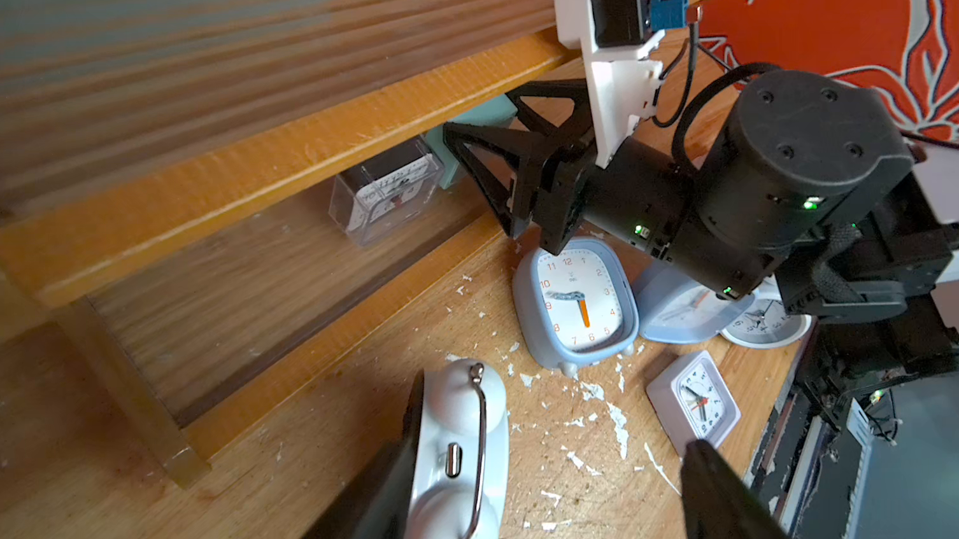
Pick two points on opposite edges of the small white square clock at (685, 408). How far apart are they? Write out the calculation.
True size ≈ 6.8 cm
Endpoints: (660, 422), (727, 386)
Size in pixels = √((727 − 660)² + (422 − 386)²) = 76 px
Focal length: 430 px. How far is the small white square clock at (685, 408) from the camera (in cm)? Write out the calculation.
Depth = focal length × true size / size in pixels = 430 × 6.8 / 76 = 38.5 cm
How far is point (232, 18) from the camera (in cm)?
15.4
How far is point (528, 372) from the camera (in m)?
0.320
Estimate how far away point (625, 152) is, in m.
0.256
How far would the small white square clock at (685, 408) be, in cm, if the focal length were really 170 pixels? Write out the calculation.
Depth = focal length × true size / size in pixels = 170 × 6.8 / 76 = 15.2 cm
